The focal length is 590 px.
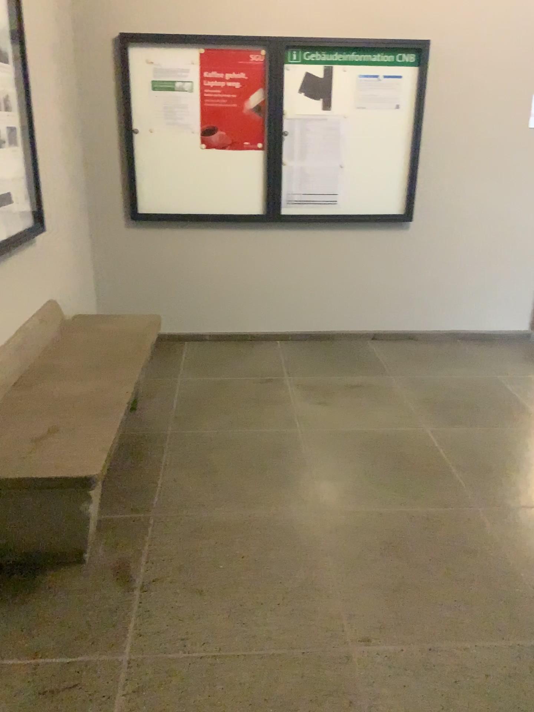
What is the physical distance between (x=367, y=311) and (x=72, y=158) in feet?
7.42

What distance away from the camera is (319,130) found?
12.8ft

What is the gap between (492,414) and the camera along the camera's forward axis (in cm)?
328

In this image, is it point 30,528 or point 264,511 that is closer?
point 30,528

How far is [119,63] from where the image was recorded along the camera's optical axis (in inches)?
145

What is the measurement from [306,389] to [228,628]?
6.13ft

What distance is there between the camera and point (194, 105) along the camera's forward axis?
3.81 metres

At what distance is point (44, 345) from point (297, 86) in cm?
231

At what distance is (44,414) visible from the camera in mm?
2236

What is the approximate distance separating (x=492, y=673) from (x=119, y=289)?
10.9 ft

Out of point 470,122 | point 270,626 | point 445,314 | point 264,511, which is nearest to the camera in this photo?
point 270,626

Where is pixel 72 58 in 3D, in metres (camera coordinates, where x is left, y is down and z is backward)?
(1.20, -1.79, -3.65)

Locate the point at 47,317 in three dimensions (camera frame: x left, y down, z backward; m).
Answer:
(1.07, -0.15, -2.88)

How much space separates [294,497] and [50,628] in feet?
3.54

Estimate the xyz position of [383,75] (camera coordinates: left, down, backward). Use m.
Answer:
(-0.76, -1.76, -3.81)

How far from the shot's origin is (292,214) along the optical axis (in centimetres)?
408

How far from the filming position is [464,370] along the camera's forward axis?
152 inches

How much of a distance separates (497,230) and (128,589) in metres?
3.47

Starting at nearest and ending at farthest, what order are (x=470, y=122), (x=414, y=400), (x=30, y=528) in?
(x=30, y=528), (x=414, y=400), (x=470, y=122)

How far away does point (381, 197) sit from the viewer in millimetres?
4094

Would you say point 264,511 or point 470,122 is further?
point 470,122

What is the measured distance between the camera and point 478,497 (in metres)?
2.54
